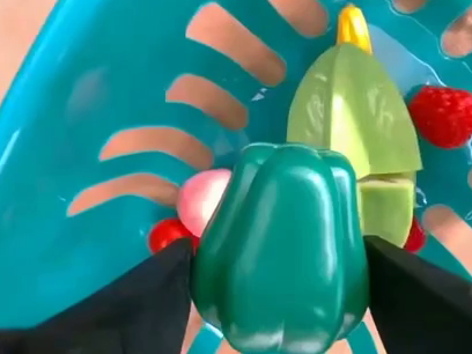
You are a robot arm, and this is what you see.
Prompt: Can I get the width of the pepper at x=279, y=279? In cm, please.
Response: Somewhere near 4.1 cm.

